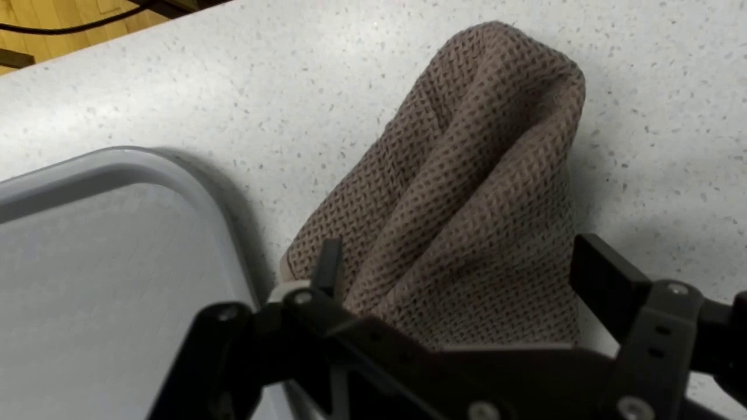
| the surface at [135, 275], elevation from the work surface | 0.0 cm. |
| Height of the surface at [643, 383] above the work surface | 15.3 cm. |
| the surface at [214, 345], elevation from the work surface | 14.0 cm. |
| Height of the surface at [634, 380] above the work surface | 15.2 cm. |
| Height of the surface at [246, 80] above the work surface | 0.0 cm. |
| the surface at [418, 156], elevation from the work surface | 2.4 cm. |
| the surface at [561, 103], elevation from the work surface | 3.8 cm. |
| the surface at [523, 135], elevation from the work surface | 3.6 cm. |
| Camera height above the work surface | 22.4 cm. |
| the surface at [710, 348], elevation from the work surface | 11.4 cm. |
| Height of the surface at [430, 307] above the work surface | 4.4 cm. |
